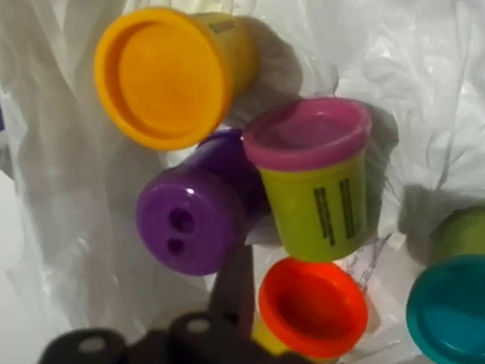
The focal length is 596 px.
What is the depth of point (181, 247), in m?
0.244
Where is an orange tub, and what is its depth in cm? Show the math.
Location: (170, 78)
Edge pixels: (168, 150), (181, 12)
Span in pixels = √((181 − 168)² + (150 − 12)²) = 139 px
Actual span ≈ 5.0 cm
Depth = focal length × actual span / span in pixels = 596 × 5.0 / 139 = 21.4 cm
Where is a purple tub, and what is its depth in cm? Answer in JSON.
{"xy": [196, 213], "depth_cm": 23.0}
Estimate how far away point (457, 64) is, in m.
0.225
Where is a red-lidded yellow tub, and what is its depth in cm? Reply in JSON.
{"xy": [312, 306], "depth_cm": 27.2}
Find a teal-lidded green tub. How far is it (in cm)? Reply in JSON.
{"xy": [479, 302], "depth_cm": 21.5}
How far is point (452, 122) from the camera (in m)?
0.236
